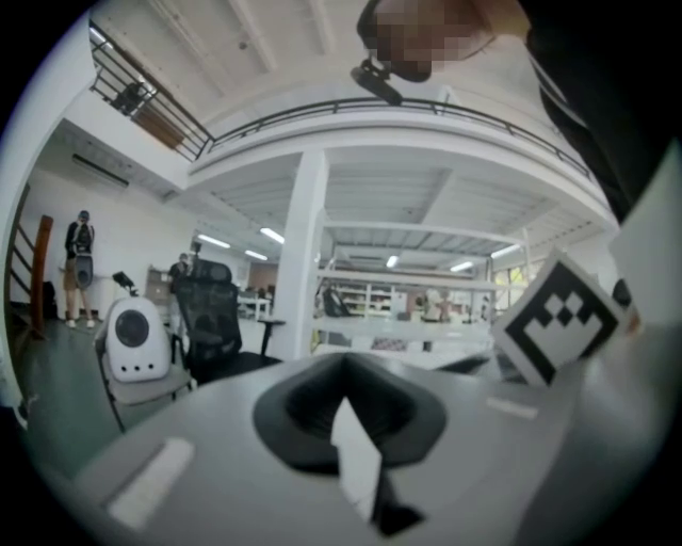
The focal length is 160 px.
Depth to the point at (244, 296), please. Report lengths in m. Round it.
=> 4.5
Checking: how far is the point at (293, 224) from my camera right now? Report lengths in m. Round it.
=> 1.2
Say the depth of the point at (420, 163). Report lengths in m. Round it.
=> 1.3
I'd like the distance from the camera to the point at (459, 212). Report lengths in m. Round it.
=> 2.3
What's the distance to the point at (427, 244) from the camera position? Report lengths in m. Round it.
=> 1.5
What depth does the camera see the point at (443, 160) at? Report lengths in m. Round it.
=> 1.2
What distance is the point at (463, 156) from the camera at? Report lengths in m. Round it.
=> 1.1
How far is the point at (443, 160) from the point at (244, 296)? Report lengths in m. Round it.
=> 5.5
